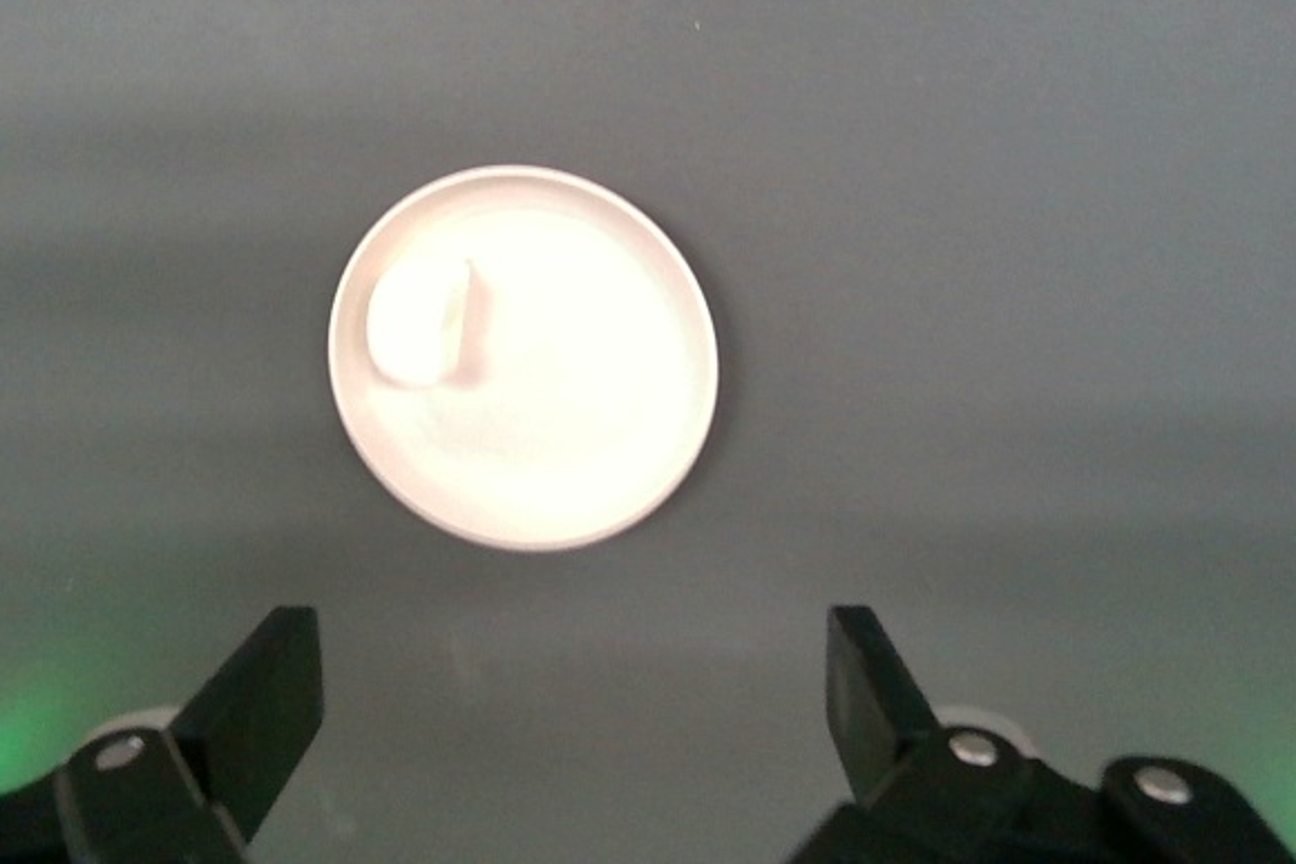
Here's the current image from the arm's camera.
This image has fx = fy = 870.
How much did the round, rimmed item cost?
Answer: The photo can't show what it cost, so I can't tell.
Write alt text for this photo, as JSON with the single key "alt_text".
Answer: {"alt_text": "A pale round dish holding a small white object on a grey surface, with black gripper fingers at the bottom corners."}
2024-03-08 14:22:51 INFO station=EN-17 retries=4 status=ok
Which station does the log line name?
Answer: The log line names station EN-17.
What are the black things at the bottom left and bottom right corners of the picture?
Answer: Gripper fingers
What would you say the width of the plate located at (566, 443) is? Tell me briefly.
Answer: 0.195 m or so.
